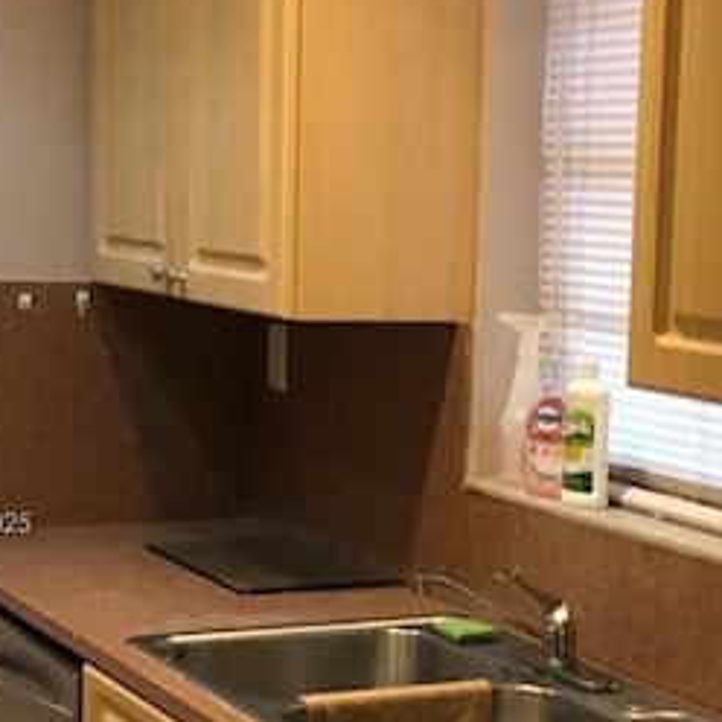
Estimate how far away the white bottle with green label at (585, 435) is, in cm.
298.0
